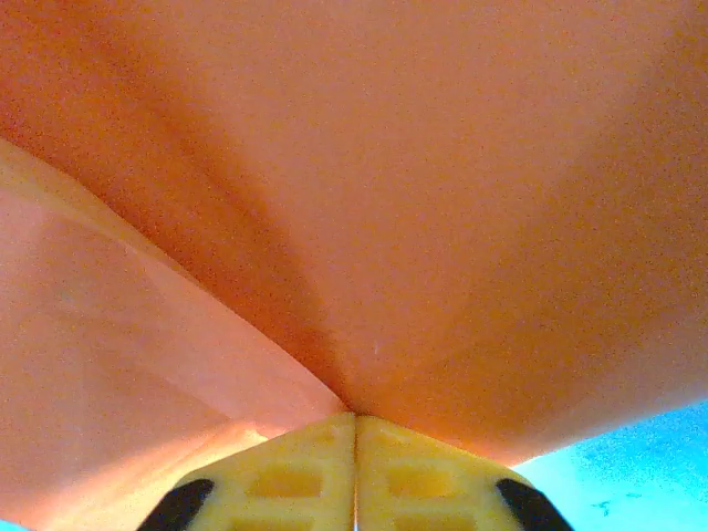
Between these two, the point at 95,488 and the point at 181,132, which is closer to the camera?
the point at 181,132

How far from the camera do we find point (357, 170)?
0.198 ft

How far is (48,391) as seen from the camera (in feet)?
0.286

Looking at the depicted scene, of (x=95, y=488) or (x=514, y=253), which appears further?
(x=95, y=488)

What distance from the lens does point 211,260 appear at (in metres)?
0.076

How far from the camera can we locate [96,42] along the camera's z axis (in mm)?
61

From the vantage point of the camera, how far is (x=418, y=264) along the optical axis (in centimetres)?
6.5

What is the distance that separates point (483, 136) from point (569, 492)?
7.1 centimetres

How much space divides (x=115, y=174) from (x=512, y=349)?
70 mm

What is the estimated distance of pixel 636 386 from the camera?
0.062 m

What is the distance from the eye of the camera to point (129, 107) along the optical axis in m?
0.066

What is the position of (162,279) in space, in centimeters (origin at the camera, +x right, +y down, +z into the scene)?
(-3.4, 0.2, 7.7)

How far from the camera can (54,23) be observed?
0.203ft

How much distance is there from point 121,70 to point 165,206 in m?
0.021

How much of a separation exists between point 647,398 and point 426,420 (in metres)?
0.036

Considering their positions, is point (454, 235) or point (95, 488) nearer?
point (454, 235)

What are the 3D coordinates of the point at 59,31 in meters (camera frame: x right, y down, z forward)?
(-0.042, -0.034, 0.061)

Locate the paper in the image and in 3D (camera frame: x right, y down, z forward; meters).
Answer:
[365,199], at (0.002, -0.010, 0.062)
